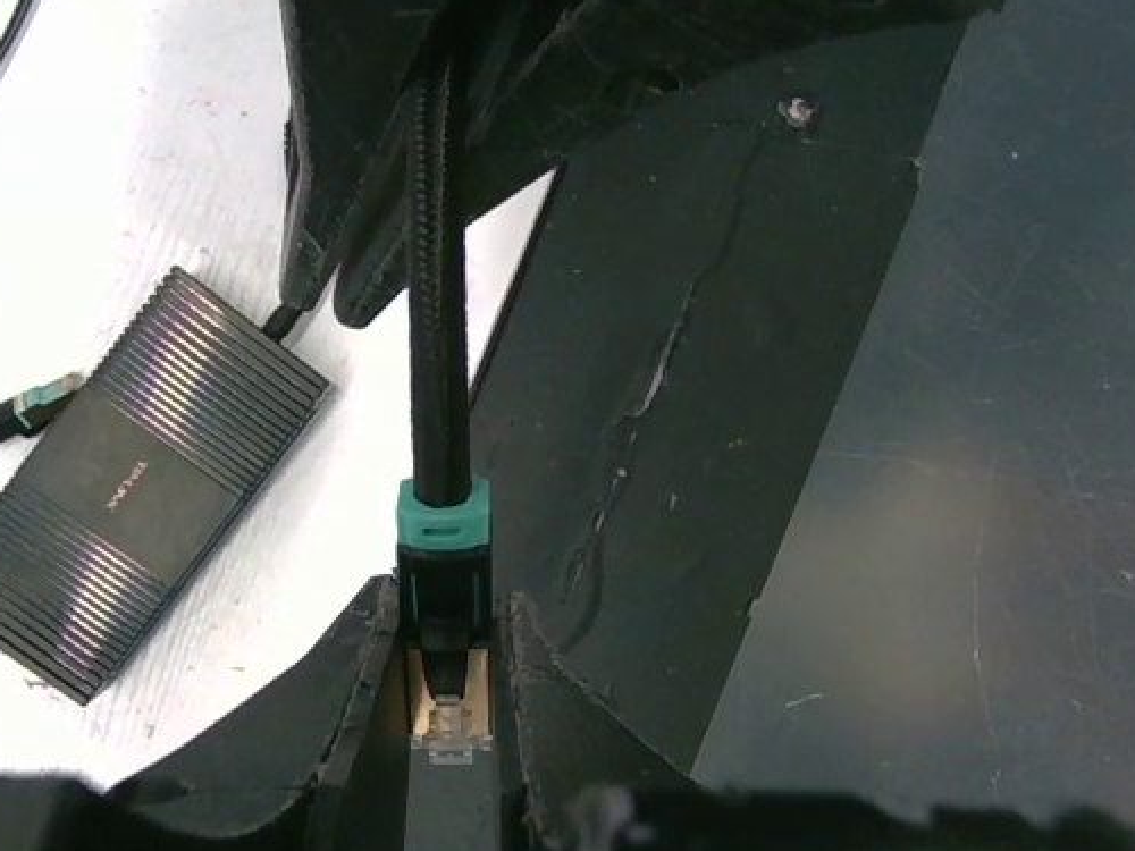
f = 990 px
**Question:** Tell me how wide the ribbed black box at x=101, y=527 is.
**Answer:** ~6.6 centimetres

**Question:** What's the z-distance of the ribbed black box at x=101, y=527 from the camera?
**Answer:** ~33.0 centimetres

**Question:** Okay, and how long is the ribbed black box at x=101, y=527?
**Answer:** ~13.6 centimetres

